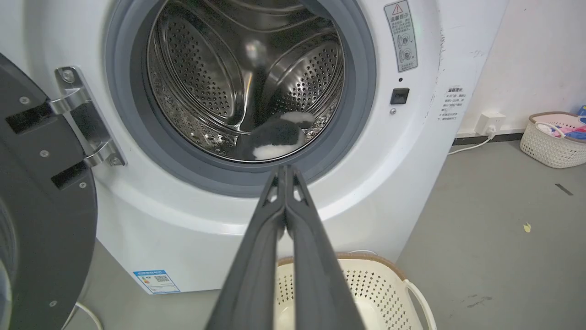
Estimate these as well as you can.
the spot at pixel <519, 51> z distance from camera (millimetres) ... 793
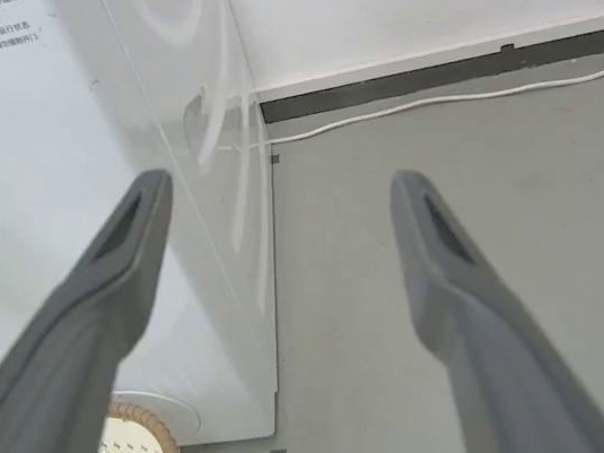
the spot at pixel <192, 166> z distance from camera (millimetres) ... 406
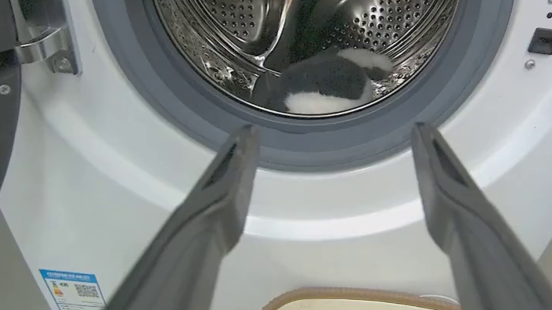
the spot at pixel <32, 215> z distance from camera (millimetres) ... 452
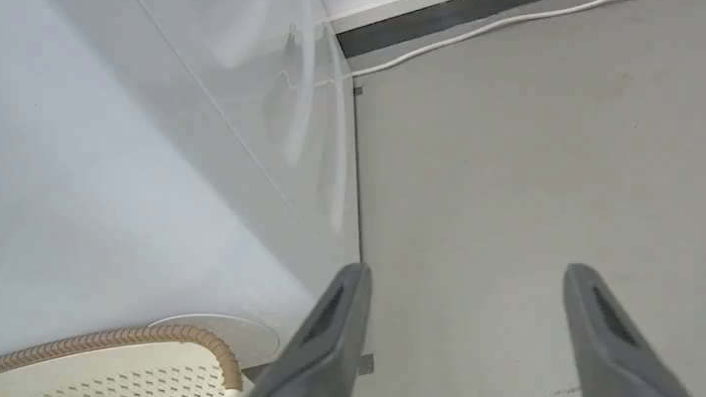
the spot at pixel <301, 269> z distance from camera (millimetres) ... 377
